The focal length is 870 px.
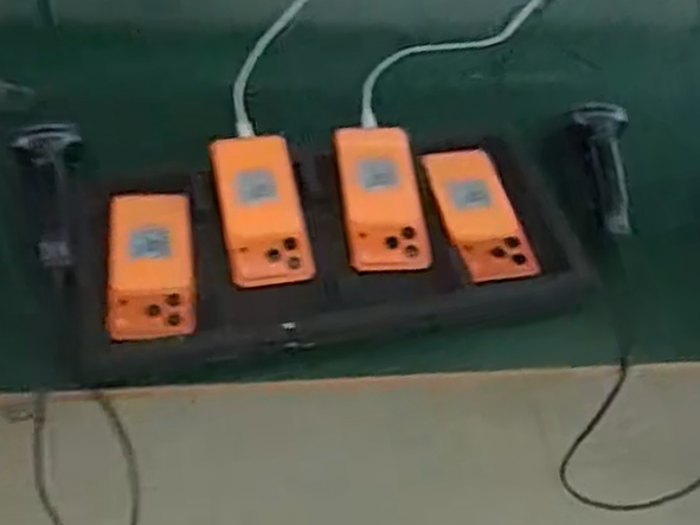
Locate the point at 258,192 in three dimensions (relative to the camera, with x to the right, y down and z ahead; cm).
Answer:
(-9.0, -6.9, 84.6)

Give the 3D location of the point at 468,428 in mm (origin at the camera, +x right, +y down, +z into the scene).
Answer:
(193, 272, 1487)

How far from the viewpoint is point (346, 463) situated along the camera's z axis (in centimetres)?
149.2

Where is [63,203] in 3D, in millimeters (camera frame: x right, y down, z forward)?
(-275, -57, 813)

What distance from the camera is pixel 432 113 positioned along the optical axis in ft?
3.17

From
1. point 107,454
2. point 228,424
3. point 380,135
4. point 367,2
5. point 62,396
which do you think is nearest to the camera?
point 62,396

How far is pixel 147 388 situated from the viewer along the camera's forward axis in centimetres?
76.1

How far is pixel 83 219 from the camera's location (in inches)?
32.11

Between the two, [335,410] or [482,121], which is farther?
[335,410]

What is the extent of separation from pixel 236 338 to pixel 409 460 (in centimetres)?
79.6

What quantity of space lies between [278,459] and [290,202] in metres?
0.75

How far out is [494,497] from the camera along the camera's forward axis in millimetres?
1491

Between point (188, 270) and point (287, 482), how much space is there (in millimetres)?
762

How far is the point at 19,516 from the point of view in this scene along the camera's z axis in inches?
53.35

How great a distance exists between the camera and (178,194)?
85.1 cm

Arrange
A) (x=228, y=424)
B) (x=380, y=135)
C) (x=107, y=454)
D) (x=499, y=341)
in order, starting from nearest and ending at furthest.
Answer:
(x=499, y=341) → (x=380, y=135) → (x=107, y=454) → (x=228, y=424)

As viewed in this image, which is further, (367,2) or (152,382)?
(367,2)

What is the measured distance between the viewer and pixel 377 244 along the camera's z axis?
85.1cm

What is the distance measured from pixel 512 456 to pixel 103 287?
900mm

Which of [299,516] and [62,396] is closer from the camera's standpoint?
[62,396]

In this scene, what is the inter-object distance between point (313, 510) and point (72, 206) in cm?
84.9

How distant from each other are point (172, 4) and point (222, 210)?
33.35 inches

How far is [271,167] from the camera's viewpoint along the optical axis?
0.87m
